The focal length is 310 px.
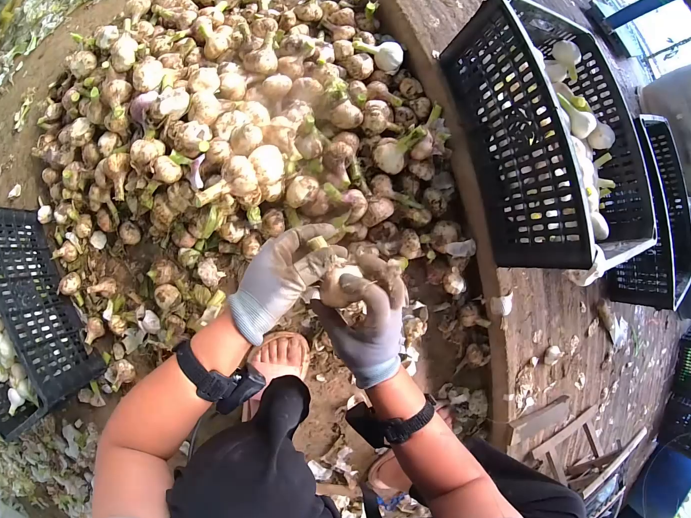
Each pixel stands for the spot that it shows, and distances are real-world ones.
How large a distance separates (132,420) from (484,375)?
70.8 centimetres

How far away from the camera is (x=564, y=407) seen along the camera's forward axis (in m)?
0.541

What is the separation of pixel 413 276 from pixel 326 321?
0.312 m

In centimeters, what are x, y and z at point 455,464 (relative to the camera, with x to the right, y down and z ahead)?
(13.8, 24.2, 29.0)

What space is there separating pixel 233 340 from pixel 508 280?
488 mm

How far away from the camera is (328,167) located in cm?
49.8

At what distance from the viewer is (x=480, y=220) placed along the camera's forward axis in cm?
52.3

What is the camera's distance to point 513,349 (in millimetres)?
534

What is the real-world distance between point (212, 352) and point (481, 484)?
14.08 inches

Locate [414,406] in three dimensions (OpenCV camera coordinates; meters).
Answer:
(0.085, 0.174, 0.330)

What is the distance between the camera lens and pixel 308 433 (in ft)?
1.866

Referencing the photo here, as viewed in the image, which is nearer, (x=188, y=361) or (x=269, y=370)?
(x=188, y=361)

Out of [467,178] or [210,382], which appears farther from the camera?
[467,178]

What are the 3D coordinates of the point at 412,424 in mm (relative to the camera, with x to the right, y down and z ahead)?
(83, 196, 322)

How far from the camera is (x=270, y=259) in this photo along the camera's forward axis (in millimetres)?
314

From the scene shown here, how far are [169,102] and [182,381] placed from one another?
0.375 m

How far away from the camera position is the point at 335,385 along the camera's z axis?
0.578 metres

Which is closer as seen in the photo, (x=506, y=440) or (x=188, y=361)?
(x=188, y=361)

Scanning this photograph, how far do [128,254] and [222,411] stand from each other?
1.284 ft

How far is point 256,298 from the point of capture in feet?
0.956

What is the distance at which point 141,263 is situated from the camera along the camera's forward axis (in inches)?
20.25
